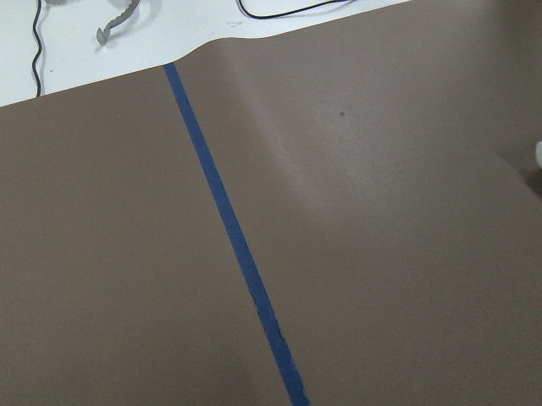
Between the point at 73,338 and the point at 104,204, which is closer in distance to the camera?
the point at 73,338

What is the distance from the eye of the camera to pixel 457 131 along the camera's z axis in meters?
0.33

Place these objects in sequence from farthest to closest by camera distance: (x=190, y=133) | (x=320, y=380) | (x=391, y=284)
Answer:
(x=190, y=133) > (x=391, y=284) > (x=320, y=380)

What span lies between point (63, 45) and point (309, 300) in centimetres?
50.6

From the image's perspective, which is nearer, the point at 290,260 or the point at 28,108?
the point at 290,260

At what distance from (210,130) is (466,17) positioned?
0.958ft

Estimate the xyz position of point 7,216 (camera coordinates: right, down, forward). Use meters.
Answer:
(-0.192, 0.008, 0.285)

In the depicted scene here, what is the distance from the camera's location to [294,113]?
33.5 centimetres

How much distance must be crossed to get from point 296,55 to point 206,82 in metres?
0.09

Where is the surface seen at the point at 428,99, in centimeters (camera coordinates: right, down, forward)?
(13.7, -9.3, 34.4)

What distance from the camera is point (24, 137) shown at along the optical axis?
0.32 meters

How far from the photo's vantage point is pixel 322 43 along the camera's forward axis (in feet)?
1.25

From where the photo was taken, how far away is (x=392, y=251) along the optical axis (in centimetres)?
27.1

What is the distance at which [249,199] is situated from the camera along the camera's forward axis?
0.29 meters

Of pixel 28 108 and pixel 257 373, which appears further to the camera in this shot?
pixel 28 108

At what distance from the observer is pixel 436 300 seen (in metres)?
0.25

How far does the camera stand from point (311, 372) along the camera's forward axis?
0.762 feet

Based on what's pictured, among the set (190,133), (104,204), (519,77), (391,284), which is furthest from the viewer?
(519,77)

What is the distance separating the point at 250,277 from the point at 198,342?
0.171ft

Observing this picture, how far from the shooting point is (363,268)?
0.27 metres

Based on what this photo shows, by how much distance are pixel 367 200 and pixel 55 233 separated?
226 millimetres

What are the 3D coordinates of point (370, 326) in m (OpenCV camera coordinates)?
(0.062, 0.075, 0.246)

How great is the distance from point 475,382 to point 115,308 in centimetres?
22.3
